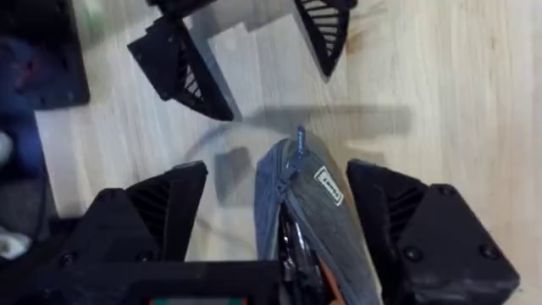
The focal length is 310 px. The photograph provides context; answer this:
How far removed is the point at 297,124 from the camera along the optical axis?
336 mm

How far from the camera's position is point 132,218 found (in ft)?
0.43

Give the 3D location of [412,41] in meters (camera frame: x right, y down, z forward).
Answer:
(0.140, -0.109, 0.316)

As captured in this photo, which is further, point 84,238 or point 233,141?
point 233,141

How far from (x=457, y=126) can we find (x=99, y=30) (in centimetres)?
39.8

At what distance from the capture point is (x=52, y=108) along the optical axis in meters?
0.35

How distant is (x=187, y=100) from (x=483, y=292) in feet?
0.79

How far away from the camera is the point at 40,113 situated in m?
0.36

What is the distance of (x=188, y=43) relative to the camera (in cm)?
25.7

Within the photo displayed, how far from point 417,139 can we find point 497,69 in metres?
0.10

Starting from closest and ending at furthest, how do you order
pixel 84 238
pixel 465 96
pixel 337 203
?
pixel 84 238, pixel 337 203, pixel 465 96

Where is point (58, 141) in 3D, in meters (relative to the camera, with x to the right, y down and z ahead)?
(-0.253, -0.007, 0.362)

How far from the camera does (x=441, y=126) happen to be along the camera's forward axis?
12.78 inches

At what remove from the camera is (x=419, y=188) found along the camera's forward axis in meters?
0.15

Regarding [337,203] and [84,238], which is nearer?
[84,238]

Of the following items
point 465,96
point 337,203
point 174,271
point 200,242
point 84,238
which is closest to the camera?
point 174,271

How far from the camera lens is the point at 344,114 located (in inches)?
13.03

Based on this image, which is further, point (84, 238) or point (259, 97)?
point (259, 97)

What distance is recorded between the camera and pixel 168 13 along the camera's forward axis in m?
0.24

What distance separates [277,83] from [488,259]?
0.26 meters

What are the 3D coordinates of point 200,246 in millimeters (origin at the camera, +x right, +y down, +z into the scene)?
(-88, 117, 366)

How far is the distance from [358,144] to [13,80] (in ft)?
1.25

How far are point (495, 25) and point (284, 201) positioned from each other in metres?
0.27
